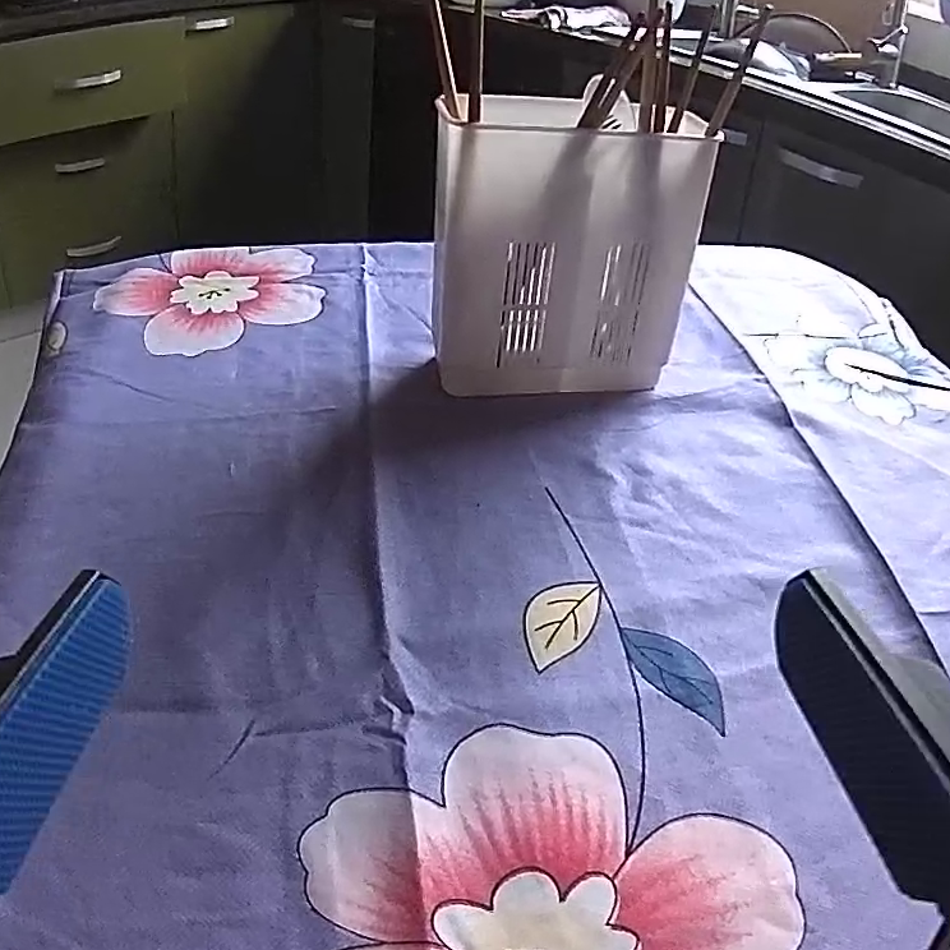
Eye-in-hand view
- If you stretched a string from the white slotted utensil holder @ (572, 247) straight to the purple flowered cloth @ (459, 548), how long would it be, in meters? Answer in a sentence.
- Measured point to point, the white slotted utensil holder @ (572, 247) and the purple flowered cloth @ (459, 548) are 0.162 metres apart.
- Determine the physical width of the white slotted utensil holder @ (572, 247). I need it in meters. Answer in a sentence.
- The physical width of the white slotted utensil holder @ (572, 247) comes out to 0.142 metres.
